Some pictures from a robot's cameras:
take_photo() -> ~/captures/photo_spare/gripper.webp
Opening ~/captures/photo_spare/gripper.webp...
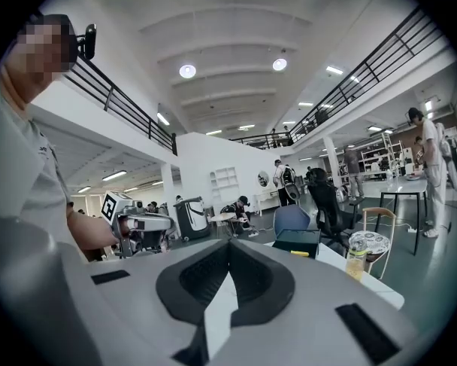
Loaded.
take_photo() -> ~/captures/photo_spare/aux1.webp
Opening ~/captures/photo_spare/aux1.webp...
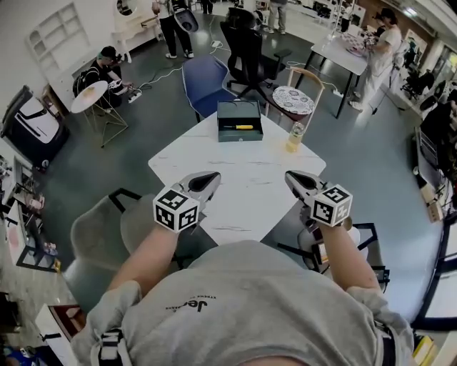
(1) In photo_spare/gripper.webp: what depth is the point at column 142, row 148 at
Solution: roughly 217 centimetres
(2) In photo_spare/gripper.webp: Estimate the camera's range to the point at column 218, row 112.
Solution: roughly 634 centimetres
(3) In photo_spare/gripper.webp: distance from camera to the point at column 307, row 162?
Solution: roughly 673 centimetres
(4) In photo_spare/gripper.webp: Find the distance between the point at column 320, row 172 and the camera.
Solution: roughly 111 centimetres
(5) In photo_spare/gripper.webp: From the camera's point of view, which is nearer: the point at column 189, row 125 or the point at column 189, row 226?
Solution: the point at column 189, row 226
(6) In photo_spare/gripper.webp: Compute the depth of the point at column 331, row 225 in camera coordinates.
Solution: roughly 104 centimetres
